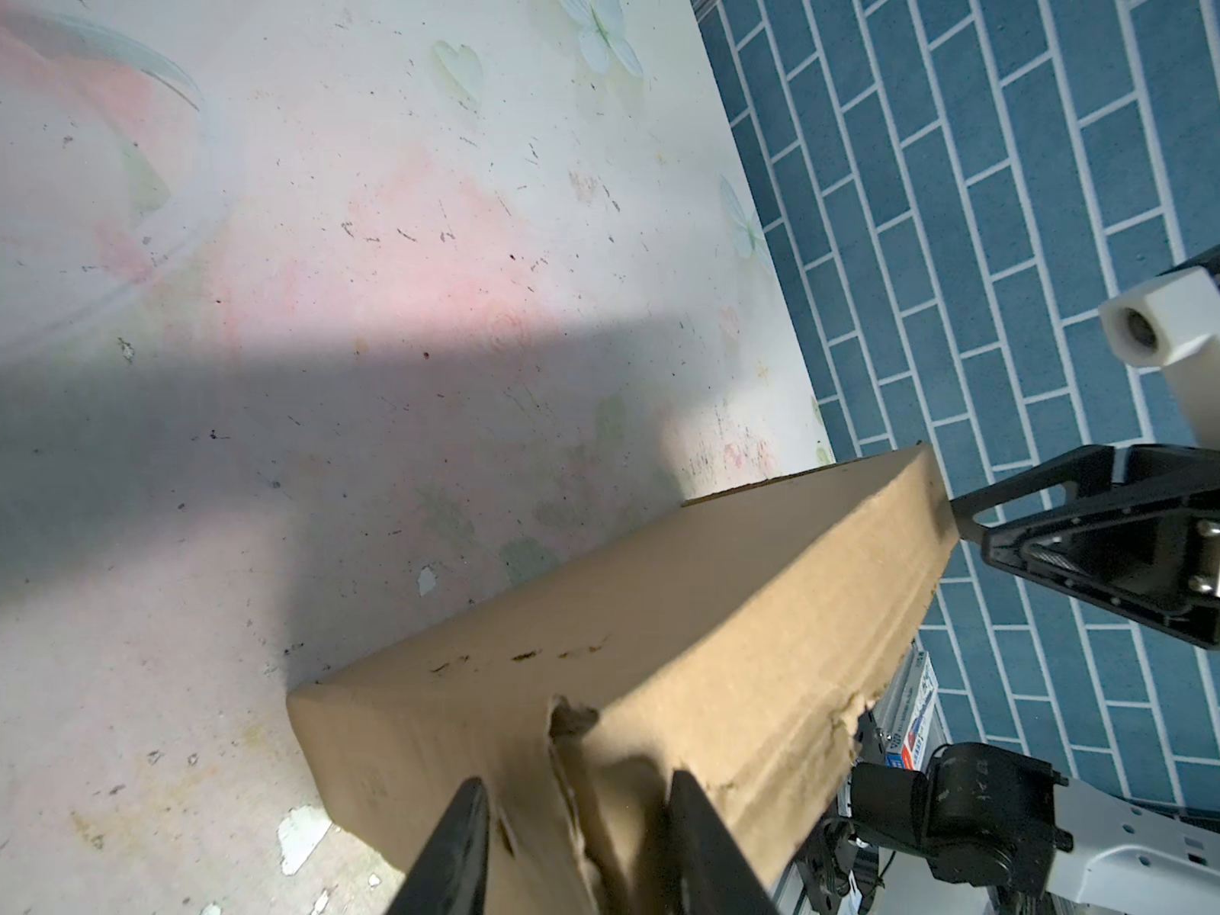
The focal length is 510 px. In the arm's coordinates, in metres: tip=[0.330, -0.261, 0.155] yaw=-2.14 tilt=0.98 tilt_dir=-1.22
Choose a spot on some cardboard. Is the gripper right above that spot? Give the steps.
Cardboard: at (706, 650)
Spot straight below the gripper: (566, 797)
Offset right in the image ~ 0.025 m
Offset up in the image ~ 0.023 m
Image right, in the arm's axes = (cos(yaw), sin(yaw)) = (cos(-2.14), sin(-2.14)) = (-0.539, -0.842)
Image up, in the arm's axes = (-sin(yaw), cos(yaw)) = (0.842, -0.539)
Move = offset right * image right + offset up * image up = 0.025 * (-0.539, -0.842) + 0.023 * (0.842, -0.539) = (0.006, -0.033) m
Goal = tip + move = (0.330, -0.261) + (0.006, -0.033) = (0.336, -0.294) m
Distance to move = sqrt(0.006**2 + (-0.033)**2) = 0.034 m
Lined up (within 0.02 m)? 0.034 >= 0.02, so no
